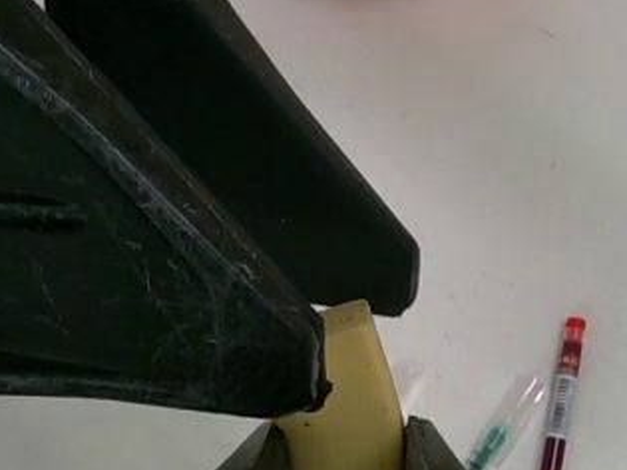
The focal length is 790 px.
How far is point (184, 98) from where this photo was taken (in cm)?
15.2

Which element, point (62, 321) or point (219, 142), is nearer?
point (62, 321)

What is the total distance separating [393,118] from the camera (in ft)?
1.457

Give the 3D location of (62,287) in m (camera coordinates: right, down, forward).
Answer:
(-0.033, 0.007, 0.106)

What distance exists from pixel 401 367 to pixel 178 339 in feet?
0.962

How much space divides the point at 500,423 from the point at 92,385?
0.287 metres

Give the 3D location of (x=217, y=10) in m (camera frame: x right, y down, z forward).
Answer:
(-0.017, -0.040, 0.152)

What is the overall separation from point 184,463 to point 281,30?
0.261m

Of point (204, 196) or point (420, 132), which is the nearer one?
point (204, 196)

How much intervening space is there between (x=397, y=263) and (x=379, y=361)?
0.065 feet

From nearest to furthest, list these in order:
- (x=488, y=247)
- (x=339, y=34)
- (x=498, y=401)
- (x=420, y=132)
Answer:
1. (x=498, y=401)
2. (x=488, y=247)
3. (x=420, y=132)
4. (x=339, y=34)

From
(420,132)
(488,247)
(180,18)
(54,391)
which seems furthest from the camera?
(420,132)

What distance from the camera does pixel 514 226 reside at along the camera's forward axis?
15.56 inches

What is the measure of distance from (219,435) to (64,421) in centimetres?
9.5

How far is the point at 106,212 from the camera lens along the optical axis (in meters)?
0.104

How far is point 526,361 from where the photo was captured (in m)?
0.365

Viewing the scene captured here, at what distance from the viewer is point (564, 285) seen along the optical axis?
37.4cm

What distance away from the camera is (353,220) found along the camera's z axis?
0.145 m

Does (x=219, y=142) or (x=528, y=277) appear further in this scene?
(x=528, y=277)

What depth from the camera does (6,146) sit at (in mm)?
106

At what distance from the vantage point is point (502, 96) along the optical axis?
42.8 cm

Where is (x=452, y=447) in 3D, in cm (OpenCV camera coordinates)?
(6.6, 10.0, 35.9)

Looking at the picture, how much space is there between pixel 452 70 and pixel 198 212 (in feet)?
1.193
